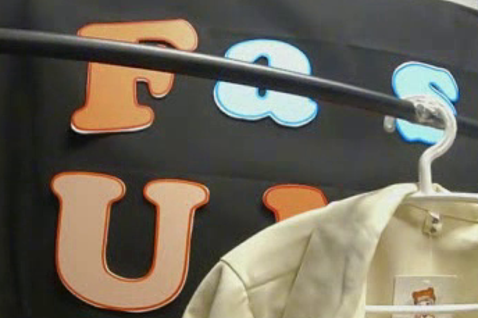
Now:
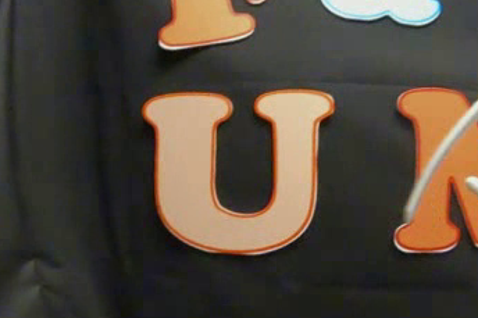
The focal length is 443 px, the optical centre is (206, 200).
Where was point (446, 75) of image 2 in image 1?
[312, 172]
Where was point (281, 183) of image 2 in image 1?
[159, 257]
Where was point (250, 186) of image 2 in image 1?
[134, 257]
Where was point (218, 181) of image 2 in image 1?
[108, 250]
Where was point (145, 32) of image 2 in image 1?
[60, 112]
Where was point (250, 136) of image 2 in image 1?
[138, 215]
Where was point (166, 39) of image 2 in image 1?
[77, 123]
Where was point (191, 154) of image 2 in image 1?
[87, 226]
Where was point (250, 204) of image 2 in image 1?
[133, 271]
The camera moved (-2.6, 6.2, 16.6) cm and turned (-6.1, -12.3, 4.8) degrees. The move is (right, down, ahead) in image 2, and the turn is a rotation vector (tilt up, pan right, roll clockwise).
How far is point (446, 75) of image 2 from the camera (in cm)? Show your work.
Match in image 1: (312, 172)
Lens distortion: too large to triangulate
Estimated depth ≈ 69.3 cm
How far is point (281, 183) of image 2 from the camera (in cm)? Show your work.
Match in image 1: (159, 257)
Lens distortion: too large to triangulate
Estimated depth ≈ 74.5 cm
